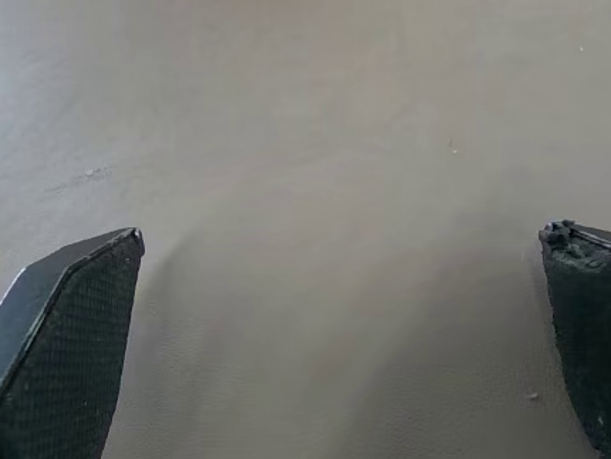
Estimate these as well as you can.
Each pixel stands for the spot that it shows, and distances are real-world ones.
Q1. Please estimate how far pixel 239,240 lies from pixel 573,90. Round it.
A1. 3 inches

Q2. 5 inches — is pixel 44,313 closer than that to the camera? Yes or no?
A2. yes

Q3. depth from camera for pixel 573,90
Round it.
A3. 5 inches

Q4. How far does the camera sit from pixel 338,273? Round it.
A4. 4 inches

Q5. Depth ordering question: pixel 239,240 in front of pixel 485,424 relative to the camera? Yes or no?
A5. no

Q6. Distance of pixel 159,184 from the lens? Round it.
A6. 5 inches

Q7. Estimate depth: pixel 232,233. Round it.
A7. 5 inches

